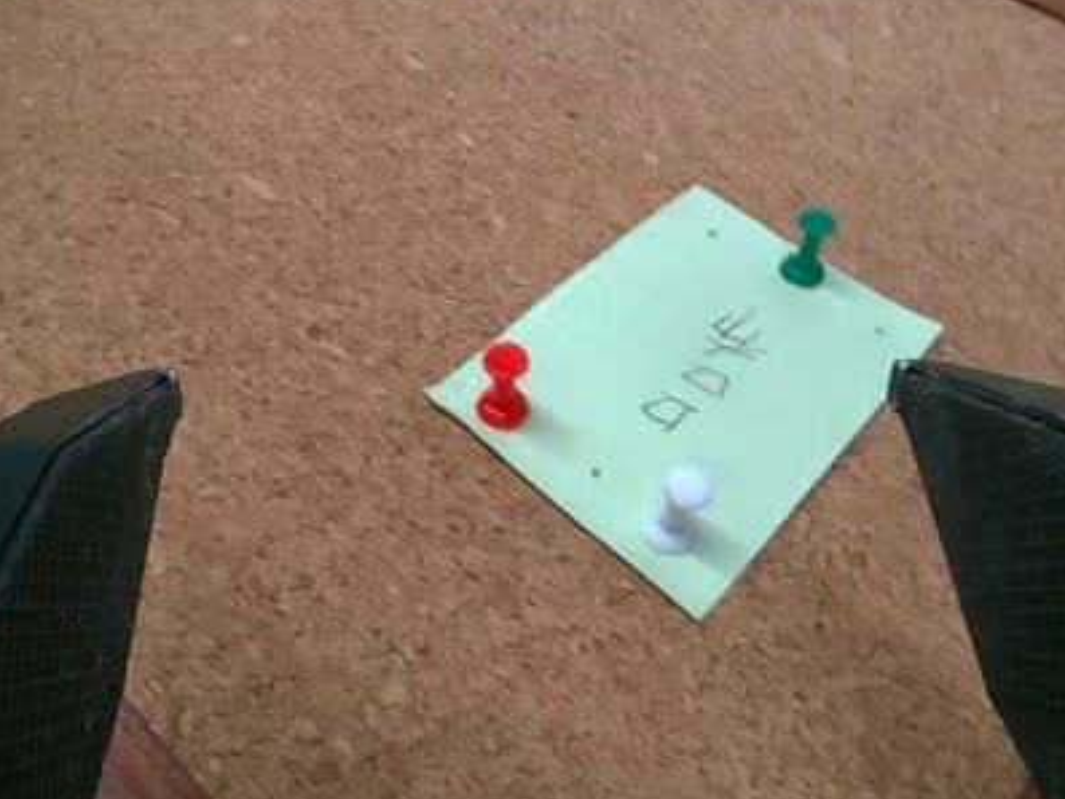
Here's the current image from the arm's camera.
Q: To push the red pushpin at (502,406) toward the pale green note, which side of the red pushpin at (502,406) does my hand go on, left or right, from the camera's view?
A: Left.
Q: If a vertical crop line were drawn between the red pushpin at (502,406) and the pale green note, which side, right or left, should you keep to retain the pale green note?
A: Right.
Q: If you scatter-plot the objects' pixel coordinates on matplotlib's default y-up axes without inverting them, which of the green pushpin at (800,266) or the red pushpin at (502,406) is plotted higher?
A: The red pushpin.
Q: Which way should the camera pan to push the green pushpin at (800,266) out of the frame as quickly as possible: right or left?
A: Left.
